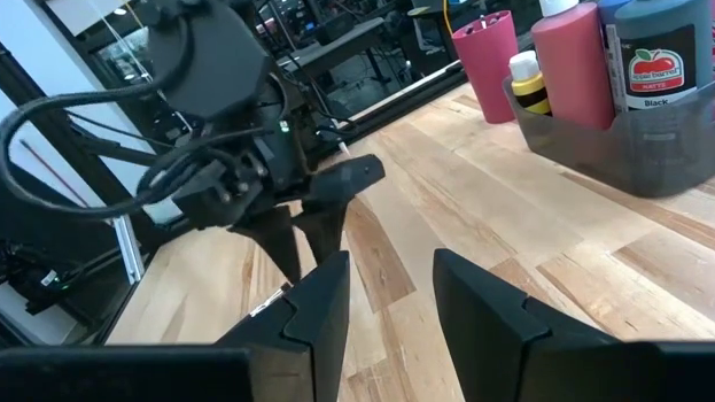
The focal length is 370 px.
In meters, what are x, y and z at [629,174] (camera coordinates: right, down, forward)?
(0.219, -0.022, 0.293)

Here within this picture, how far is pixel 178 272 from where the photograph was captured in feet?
1.973

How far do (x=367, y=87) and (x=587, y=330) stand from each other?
408.7 centimetres

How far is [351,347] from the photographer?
306mm

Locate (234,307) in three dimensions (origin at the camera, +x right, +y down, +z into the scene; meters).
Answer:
(-0.144, 0.125, 0.439)

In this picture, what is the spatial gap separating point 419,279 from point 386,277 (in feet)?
0.122

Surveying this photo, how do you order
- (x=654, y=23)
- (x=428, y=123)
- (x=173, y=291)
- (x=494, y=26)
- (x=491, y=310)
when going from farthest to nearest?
(x=428, y=123), (x=173, y=291), (x=494, y=26), (x=654, y=23), (x=491, y=310)

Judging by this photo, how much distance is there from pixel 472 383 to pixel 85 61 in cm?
438.7

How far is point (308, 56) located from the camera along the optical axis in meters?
1.219

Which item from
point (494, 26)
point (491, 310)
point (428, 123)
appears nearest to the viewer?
point (491, 310)

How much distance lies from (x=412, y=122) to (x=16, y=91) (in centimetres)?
65.5

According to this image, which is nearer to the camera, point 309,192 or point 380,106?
point 309,192

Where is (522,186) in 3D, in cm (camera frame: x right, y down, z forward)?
(17.0, -1.5, 37.8)

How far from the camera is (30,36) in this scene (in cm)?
310.8

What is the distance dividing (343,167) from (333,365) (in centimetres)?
19.8

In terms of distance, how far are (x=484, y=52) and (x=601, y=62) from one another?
191 mm

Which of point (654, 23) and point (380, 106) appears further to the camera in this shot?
point (380, 106)

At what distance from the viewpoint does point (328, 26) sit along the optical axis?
3.967 feet

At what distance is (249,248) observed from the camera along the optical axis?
1.816 ft

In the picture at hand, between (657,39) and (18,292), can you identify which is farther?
(18,292)

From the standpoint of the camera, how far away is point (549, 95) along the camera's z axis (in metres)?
0.352

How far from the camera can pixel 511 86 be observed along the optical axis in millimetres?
406

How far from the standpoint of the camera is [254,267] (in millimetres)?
501
